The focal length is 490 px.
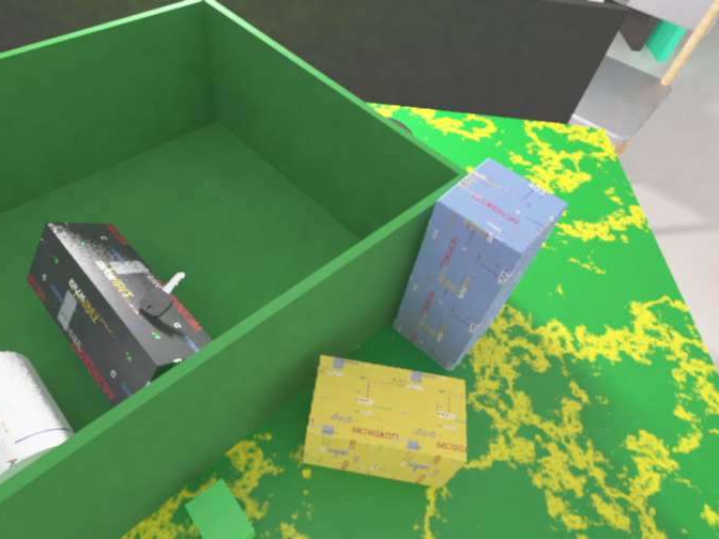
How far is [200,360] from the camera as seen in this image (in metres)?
0.292

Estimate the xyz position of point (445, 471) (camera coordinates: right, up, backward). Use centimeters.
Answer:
(6.7, -16.0, -39.6)

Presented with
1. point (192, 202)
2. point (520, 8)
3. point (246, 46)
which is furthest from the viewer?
point (520, 8)

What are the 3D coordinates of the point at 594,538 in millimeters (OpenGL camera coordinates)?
(195, -225, -425)

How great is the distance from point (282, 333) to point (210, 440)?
0.111 metres

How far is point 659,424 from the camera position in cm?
49.9

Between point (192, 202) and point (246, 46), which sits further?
point (192, 202)

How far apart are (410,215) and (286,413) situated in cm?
21.5

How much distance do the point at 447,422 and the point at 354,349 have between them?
5.59 inches

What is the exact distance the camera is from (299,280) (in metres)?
0.544

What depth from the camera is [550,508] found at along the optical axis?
434 mm

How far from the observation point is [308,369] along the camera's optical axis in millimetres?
441

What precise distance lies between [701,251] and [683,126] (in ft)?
2.652

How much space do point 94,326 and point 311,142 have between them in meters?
0.301

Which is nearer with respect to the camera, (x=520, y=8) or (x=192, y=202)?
(x=192, y=202)

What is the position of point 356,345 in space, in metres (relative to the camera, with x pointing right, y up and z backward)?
(-0.004, -0.078, -0.503)

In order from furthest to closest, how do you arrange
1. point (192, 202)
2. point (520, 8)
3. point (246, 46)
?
point (520, 8) → point (192, 202) → point (246, 46)

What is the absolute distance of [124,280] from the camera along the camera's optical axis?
42.5 centimetres

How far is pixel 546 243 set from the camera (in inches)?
24.92

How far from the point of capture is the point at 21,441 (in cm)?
33.5

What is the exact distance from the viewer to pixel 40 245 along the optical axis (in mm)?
439
